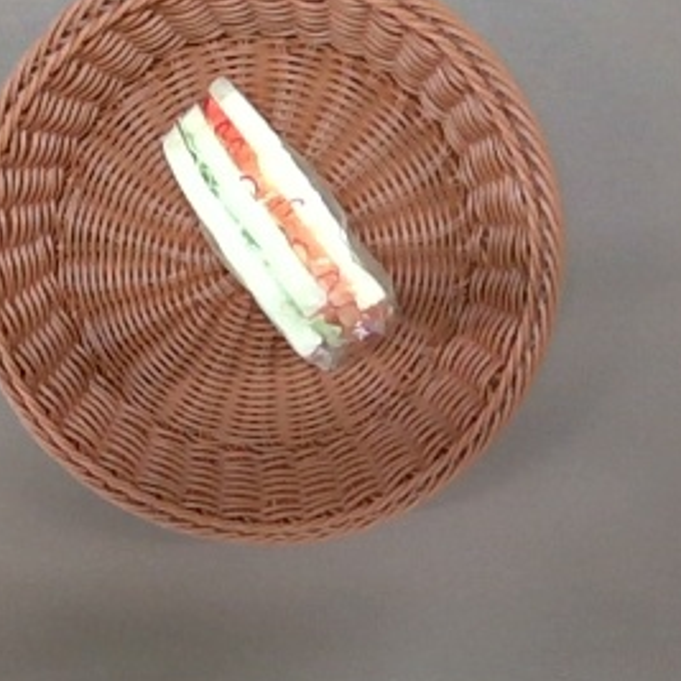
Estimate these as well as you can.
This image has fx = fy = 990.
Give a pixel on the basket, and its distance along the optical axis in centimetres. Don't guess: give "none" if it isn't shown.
(82,325), 55 centimetres
